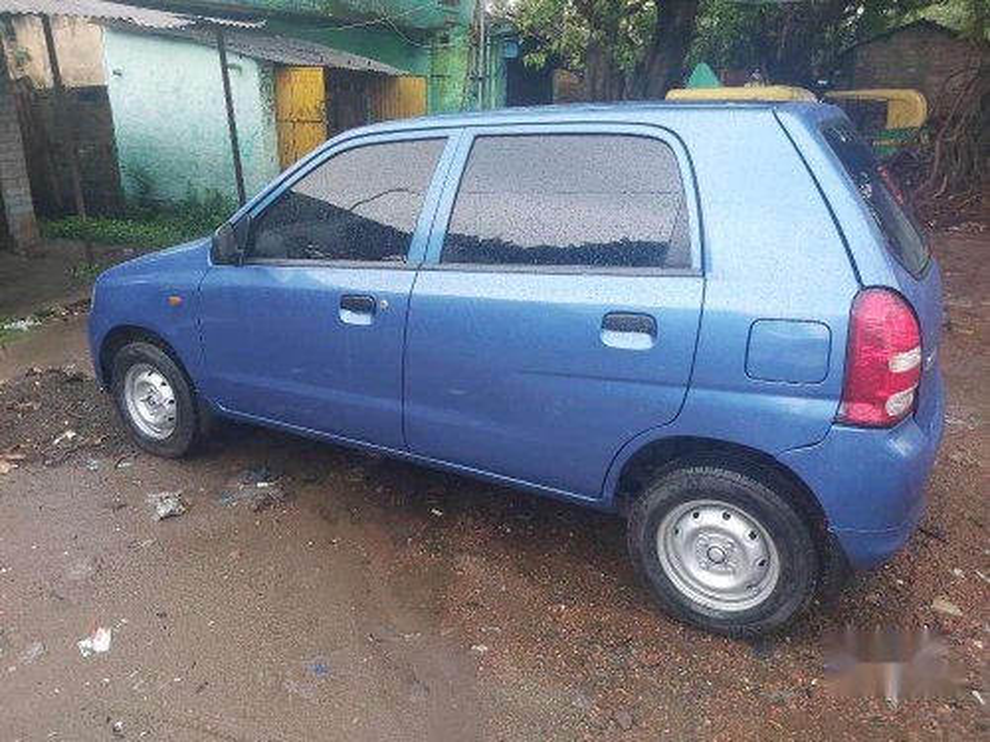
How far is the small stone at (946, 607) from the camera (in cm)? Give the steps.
Edge pixels: (930, 606), (962, 613)
Physical span ≈ 12.4 cm
Span in the image = √((962 − 930)² + (613 − 606)²) = 33 px
Focal length ≈ 790 px
Depth = focal length × physical span ÷ span in the image = 790 × 12.4 ÷ 33 = 296.8 cm
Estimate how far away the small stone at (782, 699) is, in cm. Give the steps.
Edge pixels: (767, 697), (795, 697)
Physical span ≈ 9.0 cm
Span in the image = 795 − 767 = 28 px
Depth = focal length × physical span ÷ span in the image = 790 × 9.0 ÷ 28 = 253.9 cm
